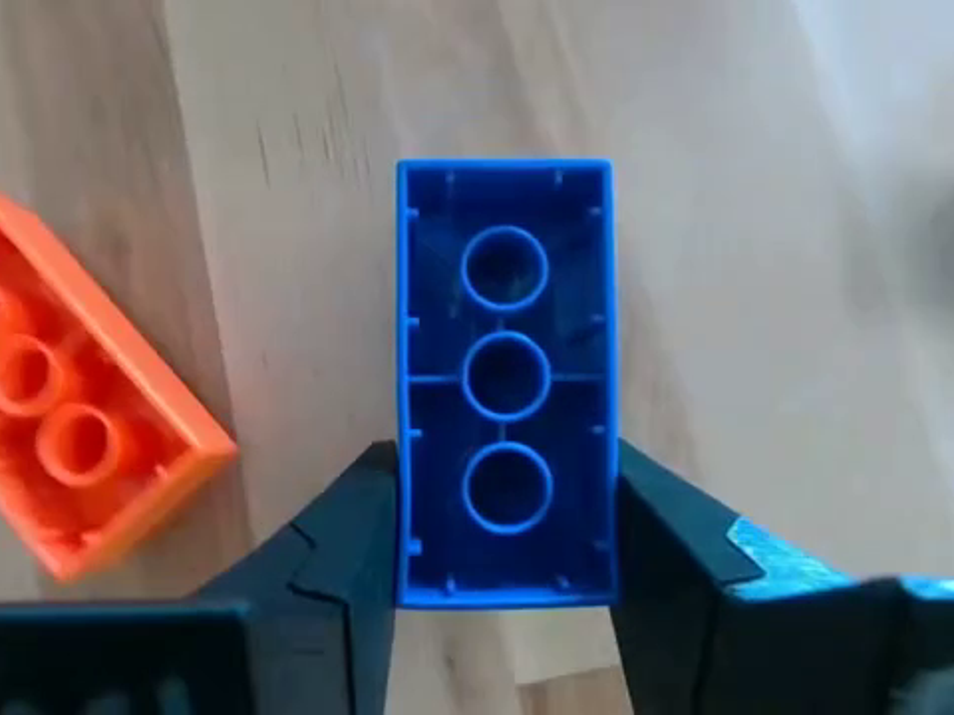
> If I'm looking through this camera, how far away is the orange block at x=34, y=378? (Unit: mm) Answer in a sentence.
The z-distance from the camera to the orange block at x=34, y=378 is 113 millimeters.
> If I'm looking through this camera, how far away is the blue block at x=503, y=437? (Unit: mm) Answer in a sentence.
The z-distance from the camera to the blue block at x=503, y=437 is 93 millimeters.
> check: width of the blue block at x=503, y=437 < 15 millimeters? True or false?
False
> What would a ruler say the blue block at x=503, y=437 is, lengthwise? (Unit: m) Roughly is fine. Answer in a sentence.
Physically, the blue block at x=503, y=437 is about 0.06 meters in length.
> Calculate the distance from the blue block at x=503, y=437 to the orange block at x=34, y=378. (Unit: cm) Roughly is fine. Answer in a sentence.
The 3D distance between the blue block at x=503, y=437 and the orange block at x=34, y=378 comes to 8 centimeters.
